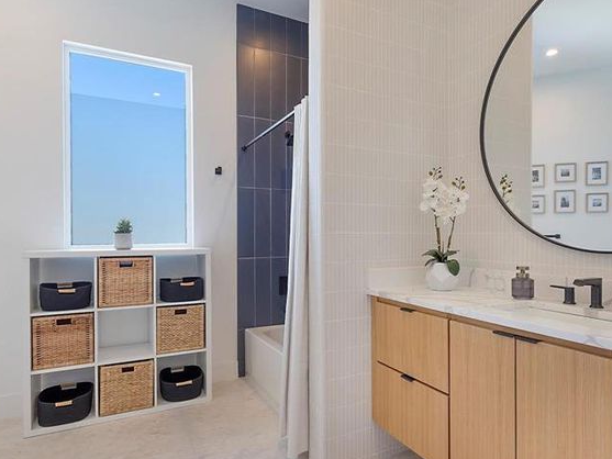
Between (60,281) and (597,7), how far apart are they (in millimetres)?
3157

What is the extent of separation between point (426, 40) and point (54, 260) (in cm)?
260

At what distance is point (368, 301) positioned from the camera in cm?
192

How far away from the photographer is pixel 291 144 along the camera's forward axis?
315 centimetres

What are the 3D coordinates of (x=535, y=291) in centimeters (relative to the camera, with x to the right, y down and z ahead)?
(100, 27, 167)

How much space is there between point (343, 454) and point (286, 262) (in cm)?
167

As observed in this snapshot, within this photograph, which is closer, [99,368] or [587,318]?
[587,318]

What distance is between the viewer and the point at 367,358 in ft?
6.29

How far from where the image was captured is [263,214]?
3.18 meters

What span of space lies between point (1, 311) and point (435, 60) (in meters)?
2.93

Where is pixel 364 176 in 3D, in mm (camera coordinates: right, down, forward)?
(286, -256, 1901)

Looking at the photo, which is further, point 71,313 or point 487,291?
point 71,313

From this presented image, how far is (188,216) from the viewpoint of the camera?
3007 millimetres

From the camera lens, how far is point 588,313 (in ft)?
4.34

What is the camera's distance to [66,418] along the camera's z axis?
2296mm

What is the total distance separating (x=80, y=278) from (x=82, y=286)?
262 mm

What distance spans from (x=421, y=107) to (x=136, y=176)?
203cm

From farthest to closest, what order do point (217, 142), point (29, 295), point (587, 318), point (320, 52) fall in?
point (217, 142) → point (29, 295) → point (320, 52) → point (587, 318)

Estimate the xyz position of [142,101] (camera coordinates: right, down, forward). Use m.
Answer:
(-1.18, -0.93, 2.96)

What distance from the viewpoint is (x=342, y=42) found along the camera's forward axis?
187 cm

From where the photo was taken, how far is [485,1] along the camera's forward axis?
6.44ft

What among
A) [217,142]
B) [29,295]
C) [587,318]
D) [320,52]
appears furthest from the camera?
[217,142]

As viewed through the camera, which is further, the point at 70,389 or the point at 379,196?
the point at 70,389
